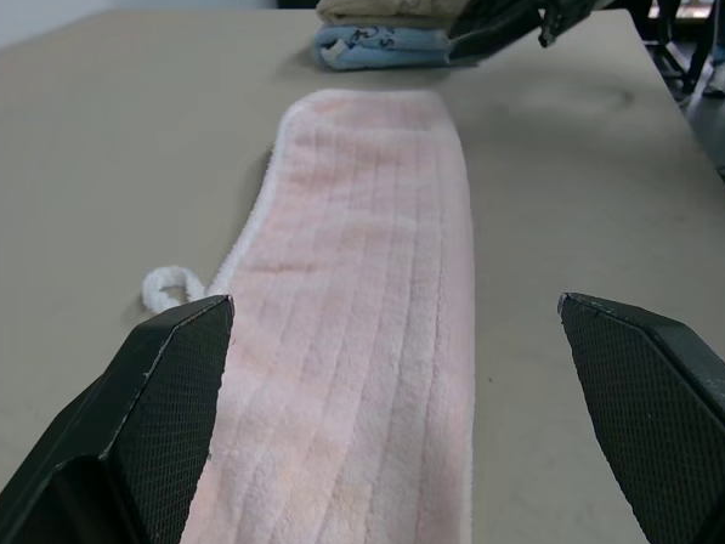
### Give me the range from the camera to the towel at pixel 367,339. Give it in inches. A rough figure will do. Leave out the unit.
7

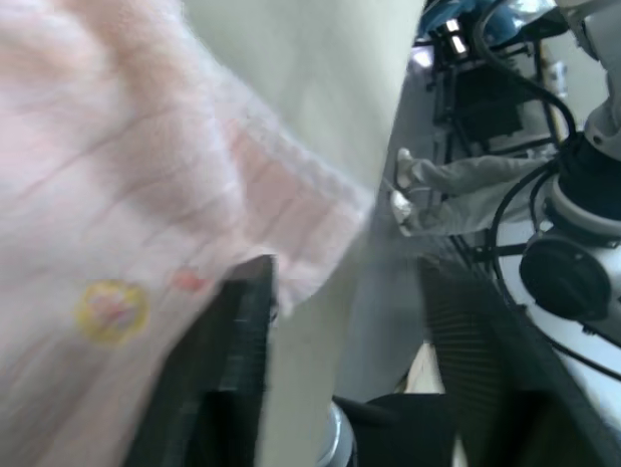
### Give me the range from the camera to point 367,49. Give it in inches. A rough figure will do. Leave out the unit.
13

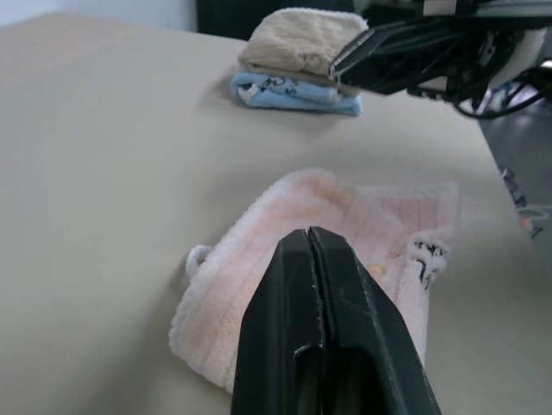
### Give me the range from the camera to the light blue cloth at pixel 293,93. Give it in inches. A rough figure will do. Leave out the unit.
17

